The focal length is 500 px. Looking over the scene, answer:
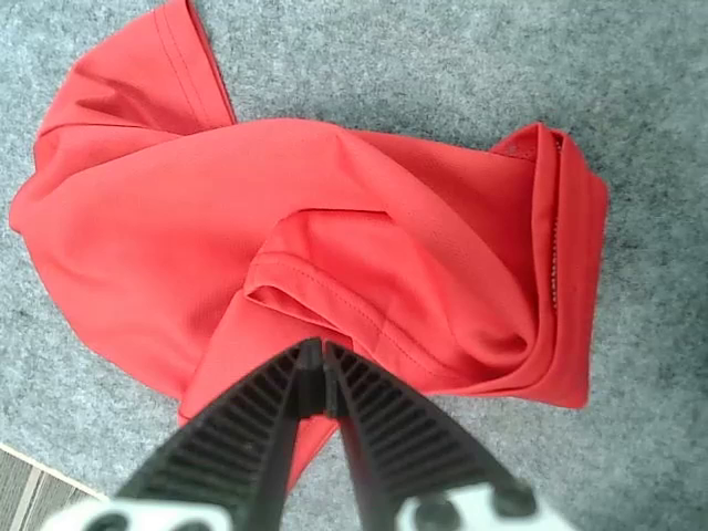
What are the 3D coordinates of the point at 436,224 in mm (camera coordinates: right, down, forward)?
(30, -15, 179)

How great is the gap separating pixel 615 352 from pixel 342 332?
135 mm

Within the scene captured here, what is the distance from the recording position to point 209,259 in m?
0.22

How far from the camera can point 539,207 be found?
0.584ft

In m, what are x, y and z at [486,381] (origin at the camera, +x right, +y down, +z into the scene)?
(0.049, 0.042, 0.182)

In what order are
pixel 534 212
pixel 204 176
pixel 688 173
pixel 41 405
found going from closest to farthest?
pixel 534 212 → pixel 204 176 → pixel 688 173 → pixel 41 405

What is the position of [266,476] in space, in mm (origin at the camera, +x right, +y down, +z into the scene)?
(-15, 36, 86)

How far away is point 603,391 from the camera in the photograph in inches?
9.43

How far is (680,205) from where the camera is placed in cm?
22.4

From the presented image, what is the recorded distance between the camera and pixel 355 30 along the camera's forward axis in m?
0.23

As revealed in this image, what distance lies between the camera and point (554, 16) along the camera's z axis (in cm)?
21.7

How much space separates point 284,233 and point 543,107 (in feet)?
0.42

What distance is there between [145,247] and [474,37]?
169 millimetres

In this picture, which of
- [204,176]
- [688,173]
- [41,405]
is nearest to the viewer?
[204,176]

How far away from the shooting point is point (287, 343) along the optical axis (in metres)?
0.20

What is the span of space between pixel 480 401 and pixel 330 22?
192mm

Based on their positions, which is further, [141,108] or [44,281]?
[141,108]

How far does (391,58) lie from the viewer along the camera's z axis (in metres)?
0.23

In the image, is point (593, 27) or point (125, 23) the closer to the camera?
point (593, 27)

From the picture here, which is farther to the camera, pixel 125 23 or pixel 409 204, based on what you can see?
pixel 125 23

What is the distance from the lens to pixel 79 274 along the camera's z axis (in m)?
0.21

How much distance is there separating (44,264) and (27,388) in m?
0.10

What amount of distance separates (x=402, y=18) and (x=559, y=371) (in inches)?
6.42
